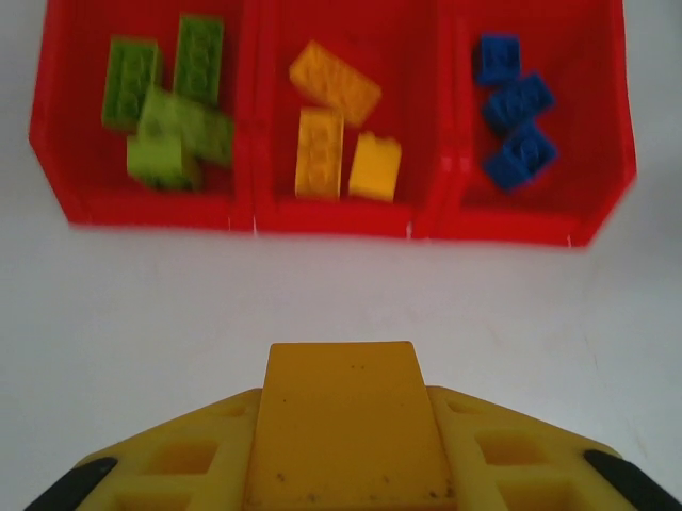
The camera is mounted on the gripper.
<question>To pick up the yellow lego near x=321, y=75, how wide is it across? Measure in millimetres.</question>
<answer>35 millimetres</answer>
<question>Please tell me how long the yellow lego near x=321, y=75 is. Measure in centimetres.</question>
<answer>6.7 centimetres</answer>
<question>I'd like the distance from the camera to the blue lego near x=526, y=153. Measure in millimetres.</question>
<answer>299 millimetres</answer>
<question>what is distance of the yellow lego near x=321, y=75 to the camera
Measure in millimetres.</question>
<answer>308 millimetres</answer>
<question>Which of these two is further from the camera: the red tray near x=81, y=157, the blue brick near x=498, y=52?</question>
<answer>the blue brick</answer>
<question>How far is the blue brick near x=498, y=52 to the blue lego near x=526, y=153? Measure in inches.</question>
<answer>3.6 inches</answer>
